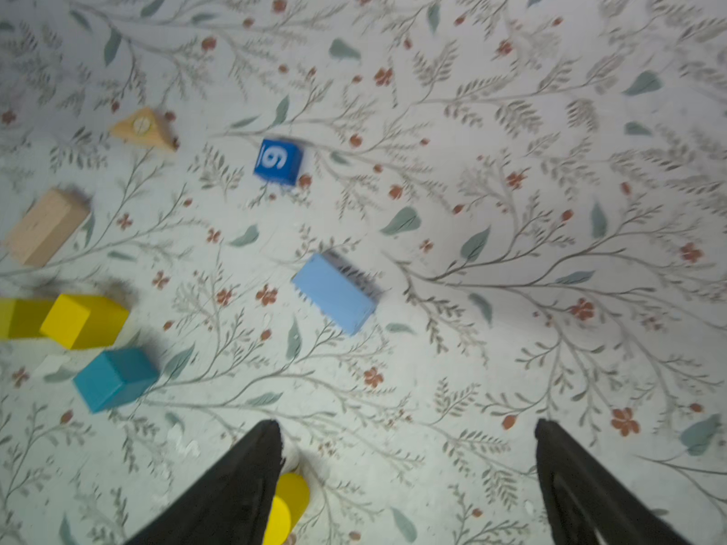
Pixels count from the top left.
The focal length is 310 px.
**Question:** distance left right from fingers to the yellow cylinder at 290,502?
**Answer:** Left: 0.075 m.

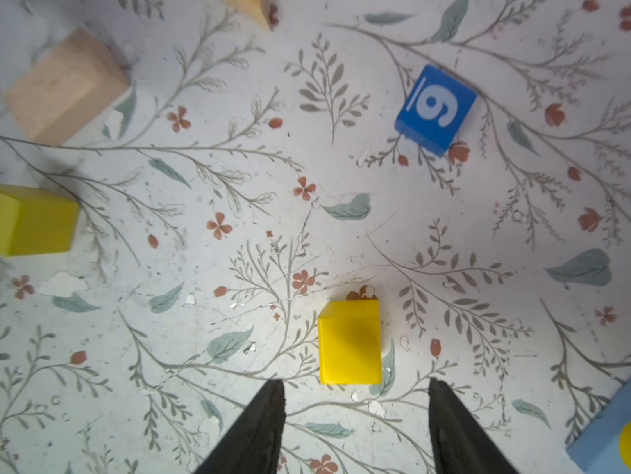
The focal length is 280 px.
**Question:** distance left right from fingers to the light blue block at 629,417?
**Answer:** Right: 0.140 m.

